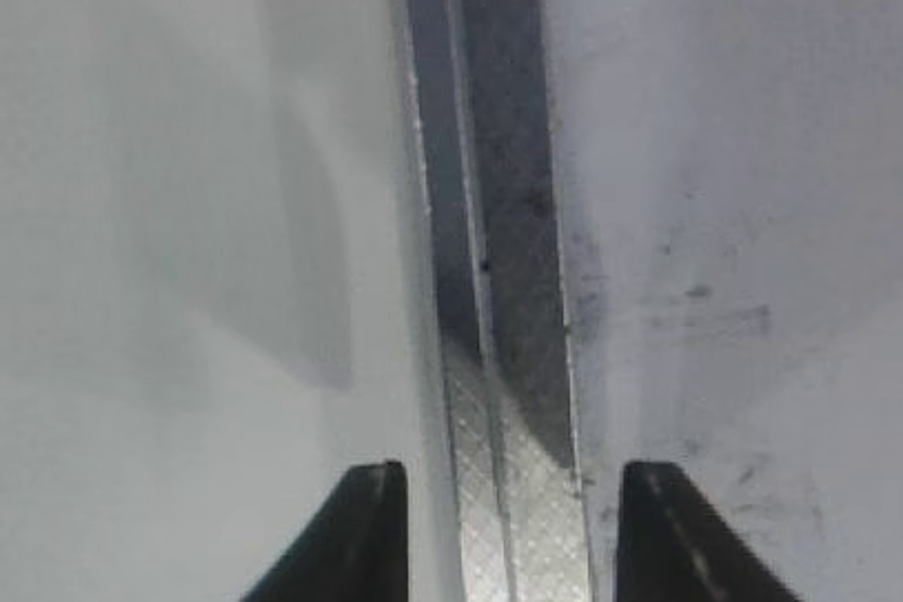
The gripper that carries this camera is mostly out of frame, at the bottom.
The lateral offset of the frame rail at pixel column 493, row 316 from the gripper fingertips is 0.1 inches to the left.
Counting only the direction the gripper points, the frame rail at pixel column 493, row 316 is ahead of the jaw tips by 0.8 inches.
